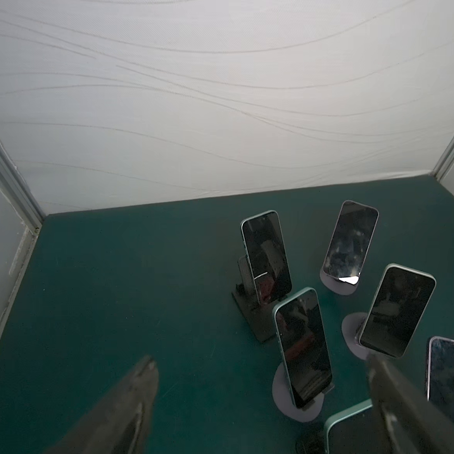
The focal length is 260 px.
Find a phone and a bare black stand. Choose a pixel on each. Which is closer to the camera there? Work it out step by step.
Phone: pixel (298, 320), depth ~ 33.9 cm
Bare black stand: pixel (262, 323), depth ~ 48.1 cm
Comparison: 33.9 < 48.1
Answer: phone
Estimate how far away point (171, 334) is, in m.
0.463
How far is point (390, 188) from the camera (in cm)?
80.5
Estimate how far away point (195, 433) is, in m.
0.373
